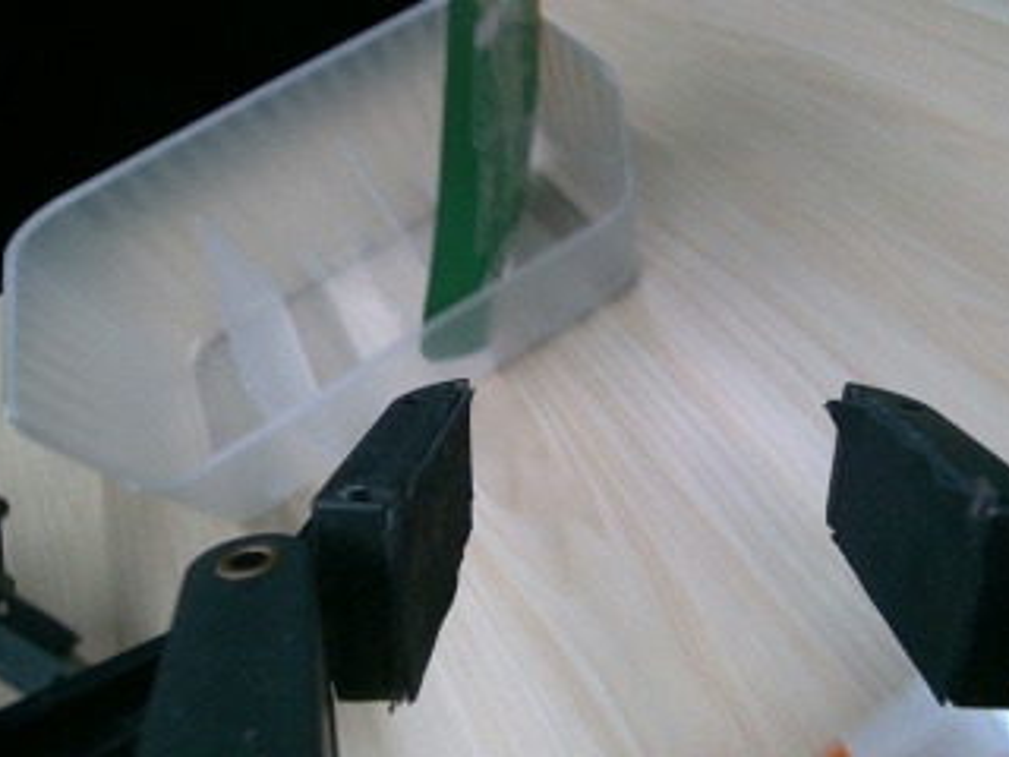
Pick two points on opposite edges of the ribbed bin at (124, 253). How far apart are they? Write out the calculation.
Physical span ≈ 23.6 cm
Opposite edges: (19, 430), (623, 102)
Apparent span = √((623 - 19)² + (430 - 102)²) = 687 px
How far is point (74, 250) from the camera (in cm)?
29.7
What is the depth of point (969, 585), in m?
0.07
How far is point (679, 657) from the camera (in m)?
0.22
